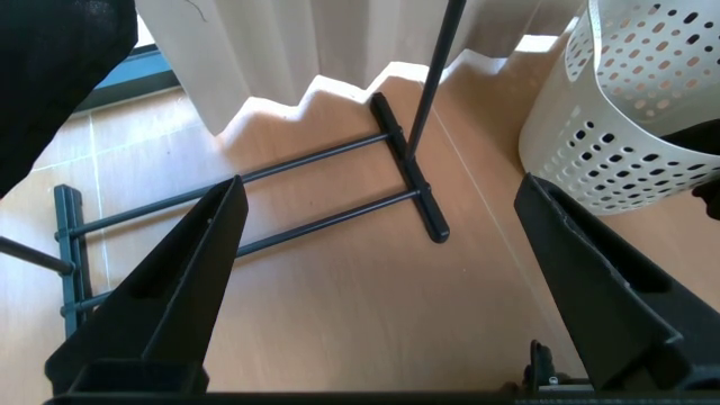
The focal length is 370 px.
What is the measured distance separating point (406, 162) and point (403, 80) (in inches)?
11.21

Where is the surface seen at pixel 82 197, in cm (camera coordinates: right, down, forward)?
(-63.2, -1.2, 84.0)

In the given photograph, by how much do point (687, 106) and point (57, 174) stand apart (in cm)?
145.4

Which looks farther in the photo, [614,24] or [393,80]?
[393,80]

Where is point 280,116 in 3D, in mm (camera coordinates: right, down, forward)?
(-196, -222, 947)

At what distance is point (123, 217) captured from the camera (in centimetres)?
80.5

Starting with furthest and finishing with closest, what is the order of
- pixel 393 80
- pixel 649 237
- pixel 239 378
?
pixel 393 80 → pixel 649 237 → pixel 239 378

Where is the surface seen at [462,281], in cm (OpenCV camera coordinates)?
(22.6, 16.9, 78.5)

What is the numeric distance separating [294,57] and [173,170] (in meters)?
0.388

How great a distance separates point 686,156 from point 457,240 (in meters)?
0.416

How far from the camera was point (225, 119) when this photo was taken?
87.1 centimetres

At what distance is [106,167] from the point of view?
871mm

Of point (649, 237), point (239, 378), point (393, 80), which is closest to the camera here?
point (239, 378)

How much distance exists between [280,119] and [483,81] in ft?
1.858

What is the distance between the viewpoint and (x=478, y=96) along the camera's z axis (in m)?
1.001

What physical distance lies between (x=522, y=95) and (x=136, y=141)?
101.2cm

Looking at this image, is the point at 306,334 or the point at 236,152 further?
the point at 236,152

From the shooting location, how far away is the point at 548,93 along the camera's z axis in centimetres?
73.9

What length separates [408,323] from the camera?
74.6 centimetres

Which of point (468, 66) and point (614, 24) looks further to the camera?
point (468, 66)

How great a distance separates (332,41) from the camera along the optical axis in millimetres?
846

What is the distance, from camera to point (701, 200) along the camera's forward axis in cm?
86.5

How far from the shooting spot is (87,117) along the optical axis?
0.925 meters
